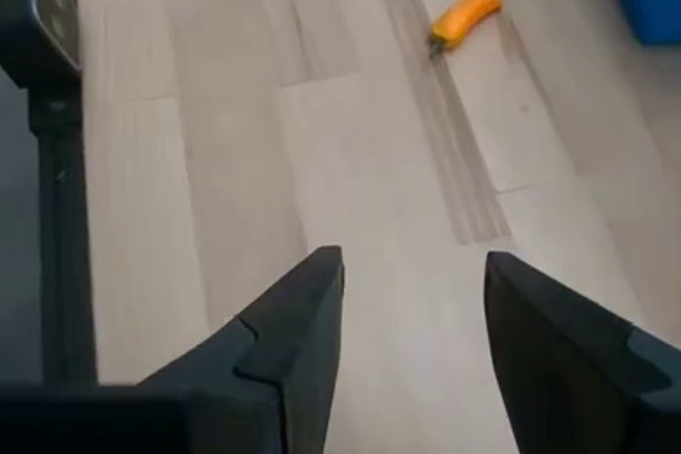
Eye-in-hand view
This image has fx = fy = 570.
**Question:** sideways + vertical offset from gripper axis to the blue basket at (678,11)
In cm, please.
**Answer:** Right 15.3 cm, up 3.3 cm

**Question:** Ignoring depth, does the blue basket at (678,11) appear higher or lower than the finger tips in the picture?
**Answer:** Higher

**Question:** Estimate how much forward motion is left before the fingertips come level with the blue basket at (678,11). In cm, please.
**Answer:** 21.1 cm

